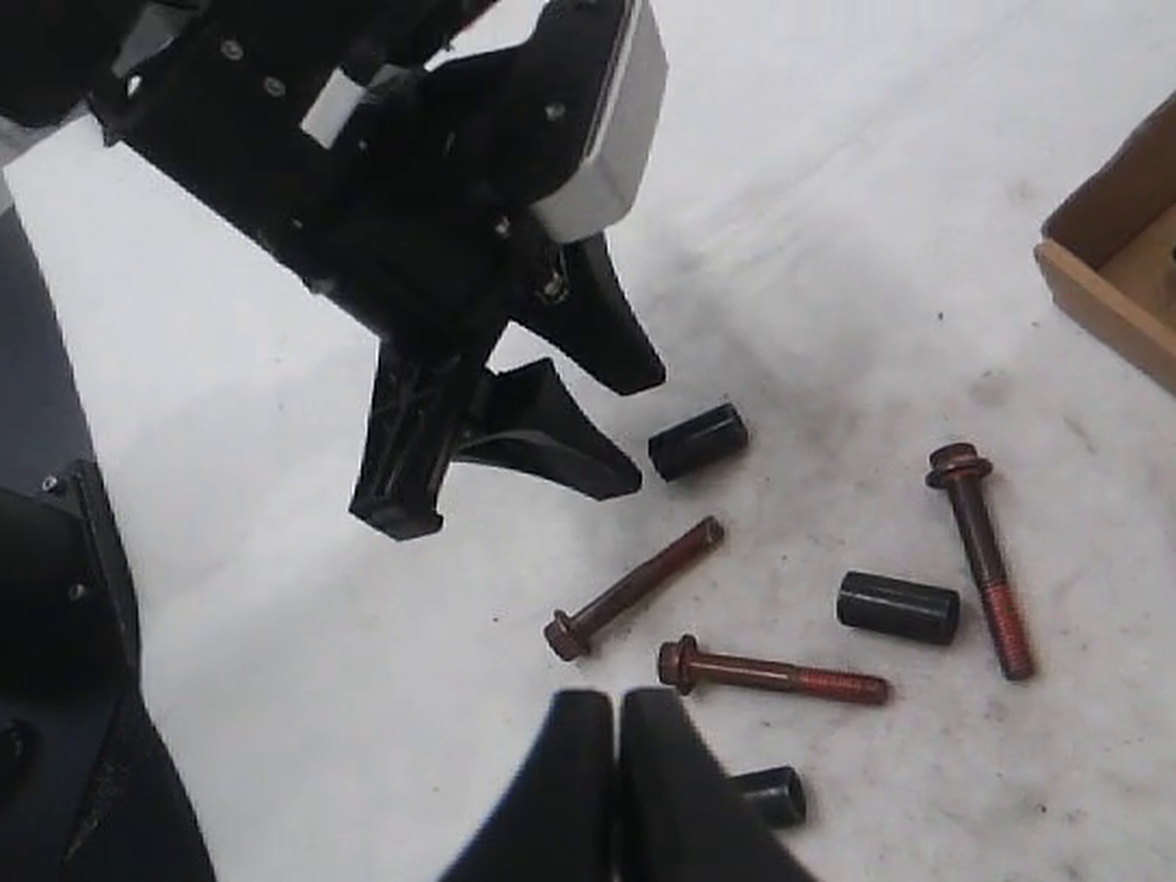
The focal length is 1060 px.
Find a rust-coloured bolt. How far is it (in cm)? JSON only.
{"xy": [956, 465], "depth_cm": 33.0}
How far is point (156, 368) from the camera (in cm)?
55.0
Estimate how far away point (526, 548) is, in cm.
40.9
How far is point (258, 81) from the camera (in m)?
0.253
